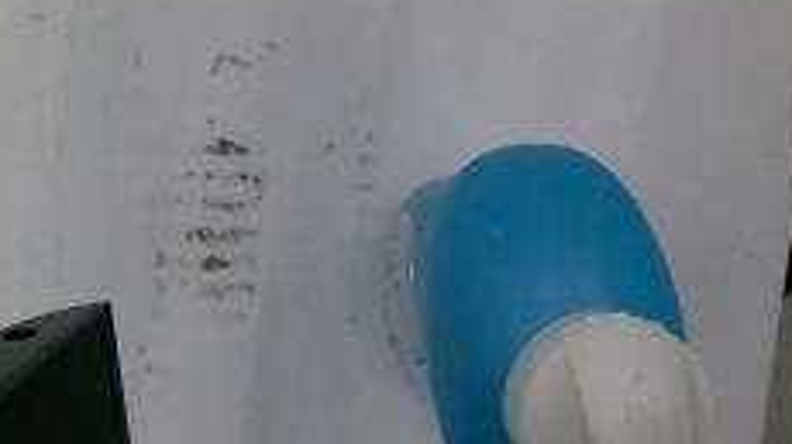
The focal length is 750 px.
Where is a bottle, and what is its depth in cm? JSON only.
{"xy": [552, 366], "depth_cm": 11.9}
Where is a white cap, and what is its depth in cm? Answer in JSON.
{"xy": [607, 394], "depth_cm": 11.3}
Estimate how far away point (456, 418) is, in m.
0.144
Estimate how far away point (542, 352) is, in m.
0.123
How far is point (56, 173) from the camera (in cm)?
28.7
